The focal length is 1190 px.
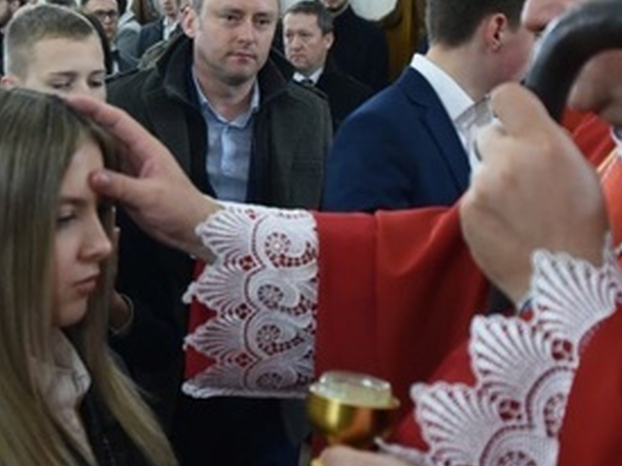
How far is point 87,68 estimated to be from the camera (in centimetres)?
296

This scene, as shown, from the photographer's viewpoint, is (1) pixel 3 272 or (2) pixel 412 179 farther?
(2) pixel 412 179

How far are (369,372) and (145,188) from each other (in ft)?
1.41

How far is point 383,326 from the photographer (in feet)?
5.78

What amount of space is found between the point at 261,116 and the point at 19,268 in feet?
5.37

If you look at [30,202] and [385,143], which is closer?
[30,202]

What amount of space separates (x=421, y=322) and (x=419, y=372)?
0.23 ft

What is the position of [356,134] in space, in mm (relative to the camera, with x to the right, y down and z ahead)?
(97, -221, 2697)

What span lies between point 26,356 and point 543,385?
760mm

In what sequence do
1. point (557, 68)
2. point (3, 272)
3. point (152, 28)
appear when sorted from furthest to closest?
point (152, 28) → point (3, 272) → point (557, 68)

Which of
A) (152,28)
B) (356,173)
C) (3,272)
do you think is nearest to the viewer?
(3,272)

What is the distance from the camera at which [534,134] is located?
1180 millimetres

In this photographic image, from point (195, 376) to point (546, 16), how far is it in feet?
2.56

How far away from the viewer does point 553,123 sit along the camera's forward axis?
1199 millimetres

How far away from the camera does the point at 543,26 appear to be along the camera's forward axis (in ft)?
4.43

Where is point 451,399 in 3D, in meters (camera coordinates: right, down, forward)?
(0.14, 0.17, 1.26)

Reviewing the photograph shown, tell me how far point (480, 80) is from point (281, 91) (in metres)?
0.64

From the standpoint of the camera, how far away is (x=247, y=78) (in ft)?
10.5

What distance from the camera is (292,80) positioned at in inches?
136

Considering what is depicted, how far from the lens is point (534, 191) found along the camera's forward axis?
1.20 m

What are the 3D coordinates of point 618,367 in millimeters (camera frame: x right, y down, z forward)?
(274, 121, 1147)

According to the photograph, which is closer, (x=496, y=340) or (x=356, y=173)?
(x=496, y=340)

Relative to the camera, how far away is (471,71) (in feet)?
9.14
